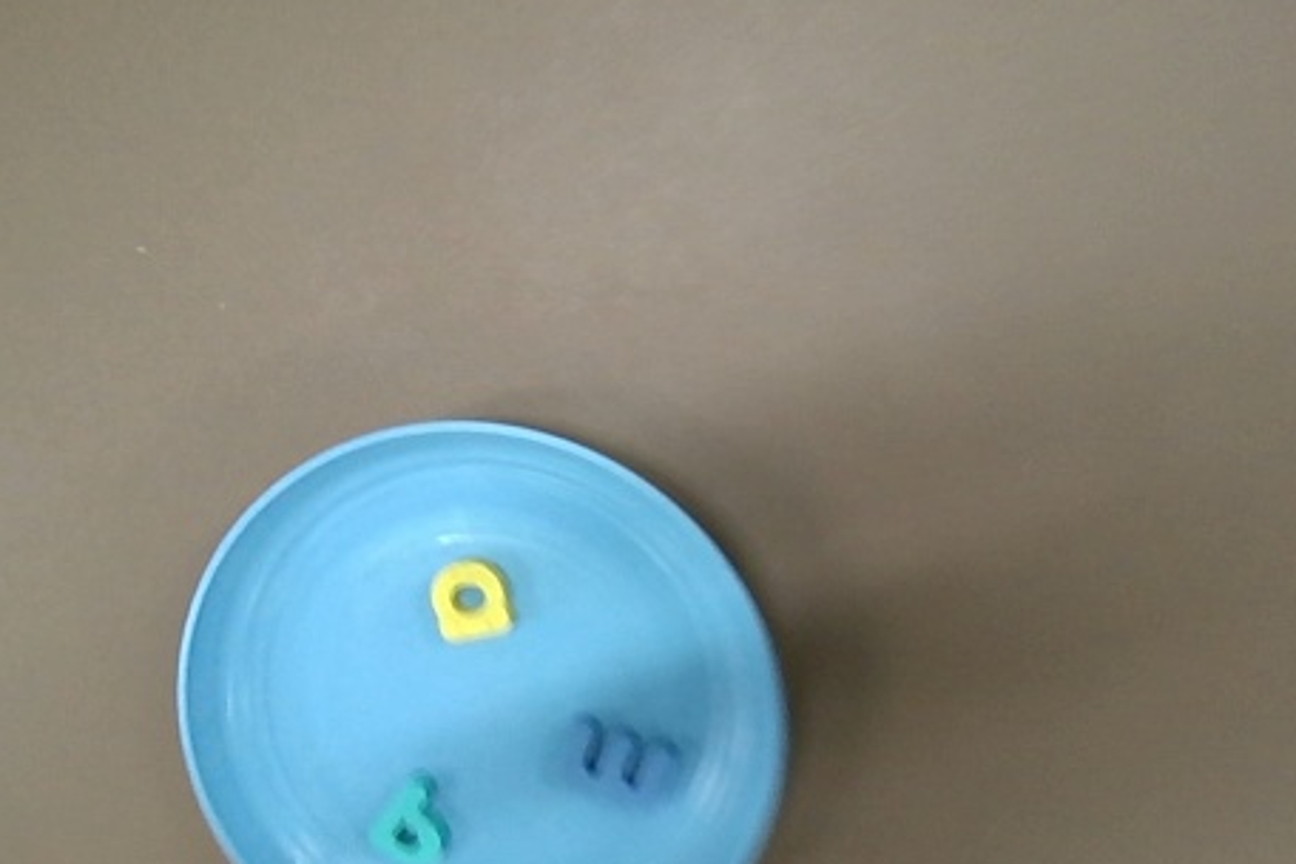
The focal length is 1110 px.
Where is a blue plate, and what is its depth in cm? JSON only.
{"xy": [592, 746], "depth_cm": 36.8}
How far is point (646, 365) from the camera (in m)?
0.35
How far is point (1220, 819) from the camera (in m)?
0.36
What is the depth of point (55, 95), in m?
0.35
